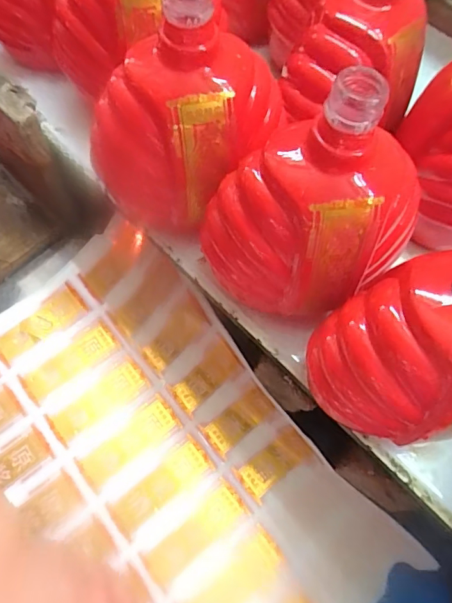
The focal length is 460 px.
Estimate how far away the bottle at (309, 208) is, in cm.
25.9
